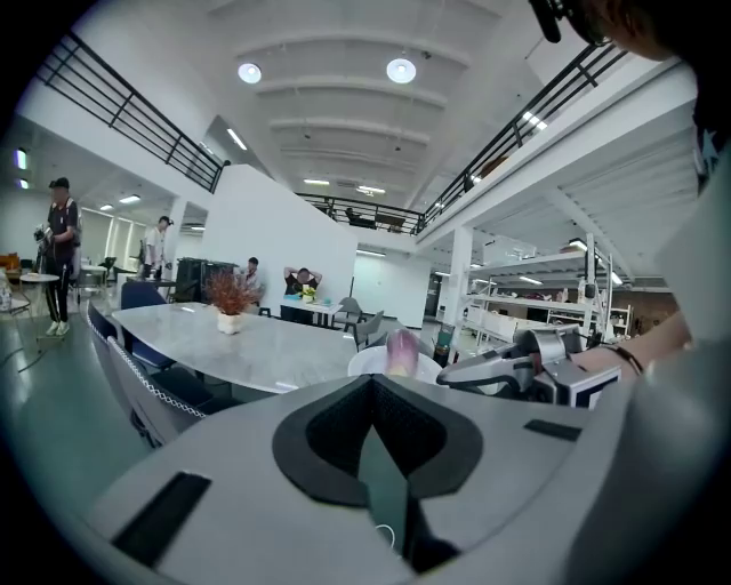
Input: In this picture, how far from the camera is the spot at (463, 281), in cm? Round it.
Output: About 244 centimeters.
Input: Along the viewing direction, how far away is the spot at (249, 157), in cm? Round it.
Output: 374 centimeters from the camera.
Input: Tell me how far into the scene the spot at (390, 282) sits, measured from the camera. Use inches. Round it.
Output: Somewhere near 203 inches.
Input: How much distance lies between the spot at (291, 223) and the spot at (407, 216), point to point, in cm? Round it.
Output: The distance is about 319 centimeters.
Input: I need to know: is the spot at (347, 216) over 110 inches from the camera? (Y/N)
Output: Y
